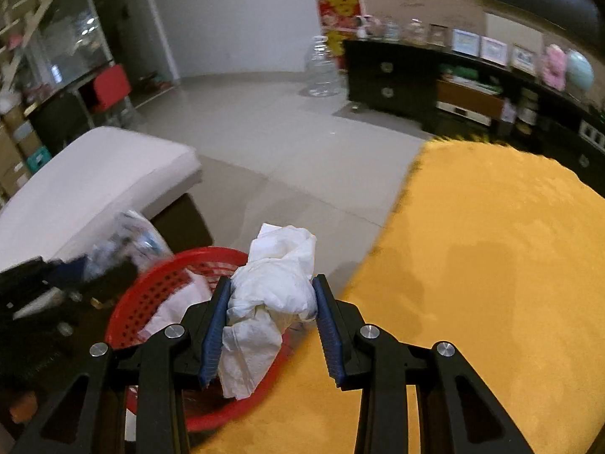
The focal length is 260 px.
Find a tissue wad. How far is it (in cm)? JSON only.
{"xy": [275, 281], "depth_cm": 10.1}
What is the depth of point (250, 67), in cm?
221.4
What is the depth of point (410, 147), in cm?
103.5
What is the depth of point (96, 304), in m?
0.125
